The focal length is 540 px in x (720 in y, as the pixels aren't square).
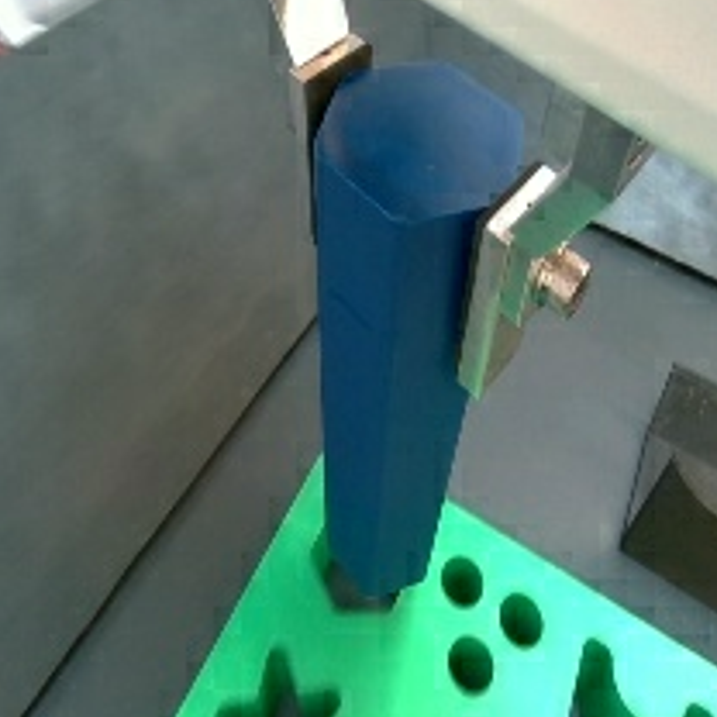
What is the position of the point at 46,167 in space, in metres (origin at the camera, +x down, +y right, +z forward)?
(-0.080, -0.174, 0.306)

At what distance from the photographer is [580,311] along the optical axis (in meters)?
0.441

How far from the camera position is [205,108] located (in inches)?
14.79

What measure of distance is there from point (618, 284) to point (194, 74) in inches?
14.11

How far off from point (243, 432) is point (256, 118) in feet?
0.568

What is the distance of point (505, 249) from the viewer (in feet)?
0.371

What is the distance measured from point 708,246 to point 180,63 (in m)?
0.434

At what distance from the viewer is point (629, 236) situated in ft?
1.595

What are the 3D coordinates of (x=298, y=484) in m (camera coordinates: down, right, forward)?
(0.062, -0.039, 0.354)

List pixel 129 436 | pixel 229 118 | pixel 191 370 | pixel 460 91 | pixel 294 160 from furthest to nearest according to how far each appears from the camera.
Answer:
pixel 294 160 > pixel 229 118 > pixel 191 370 > pixel 129 436 > pixel 460 91

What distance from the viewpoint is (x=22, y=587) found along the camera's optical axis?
27.8 cm

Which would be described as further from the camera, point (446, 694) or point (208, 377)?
point (208, 377)

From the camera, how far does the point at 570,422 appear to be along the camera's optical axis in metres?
0.383

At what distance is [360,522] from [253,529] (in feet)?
0.526

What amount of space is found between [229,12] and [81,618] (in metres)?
0.316

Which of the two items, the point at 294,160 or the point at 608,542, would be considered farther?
the point at 294,160

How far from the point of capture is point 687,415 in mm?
359

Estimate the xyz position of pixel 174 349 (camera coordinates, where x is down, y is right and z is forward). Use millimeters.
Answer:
(-4, -117, 345)

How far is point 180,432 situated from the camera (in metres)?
0.343

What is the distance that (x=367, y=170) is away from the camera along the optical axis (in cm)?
12.2

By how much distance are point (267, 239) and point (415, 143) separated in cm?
28.6

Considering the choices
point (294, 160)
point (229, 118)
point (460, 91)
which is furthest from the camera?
point (294, 160)

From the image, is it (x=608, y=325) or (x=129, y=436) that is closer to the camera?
(x=129, y=436)
